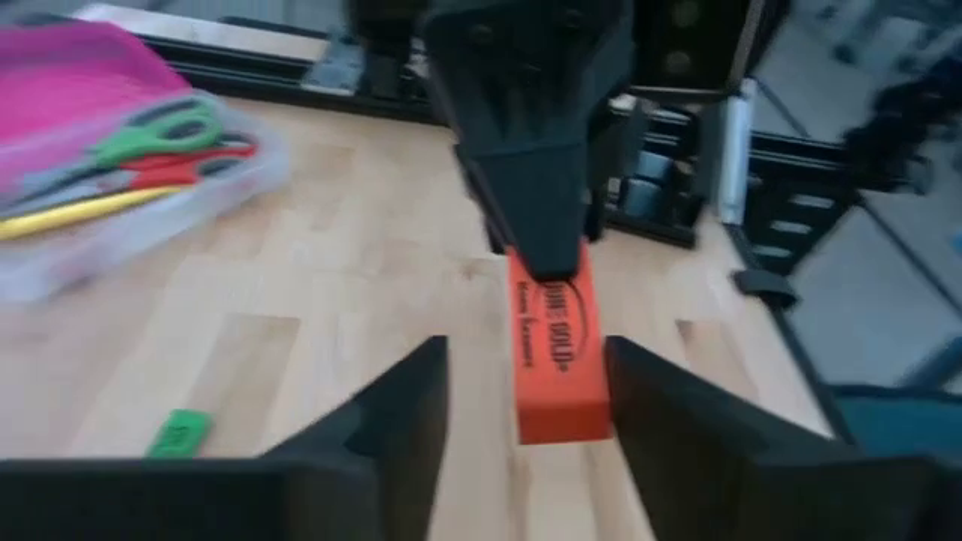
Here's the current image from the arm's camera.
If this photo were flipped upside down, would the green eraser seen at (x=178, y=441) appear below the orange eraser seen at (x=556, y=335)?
No
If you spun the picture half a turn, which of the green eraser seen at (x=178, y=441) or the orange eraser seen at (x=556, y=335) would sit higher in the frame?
The green eraser
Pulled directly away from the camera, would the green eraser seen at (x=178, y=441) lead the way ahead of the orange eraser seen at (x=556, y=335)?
Yes
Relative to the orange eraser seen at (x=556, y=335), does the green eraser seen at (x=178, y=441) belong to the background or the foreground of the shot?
The background
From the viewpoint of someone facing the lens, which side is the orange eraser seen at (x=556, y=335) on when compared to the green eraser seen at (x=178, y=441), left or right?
Left
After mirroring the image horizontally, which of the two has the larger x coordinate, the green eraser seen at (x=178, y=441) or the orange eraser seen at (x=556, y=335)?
The green eraser
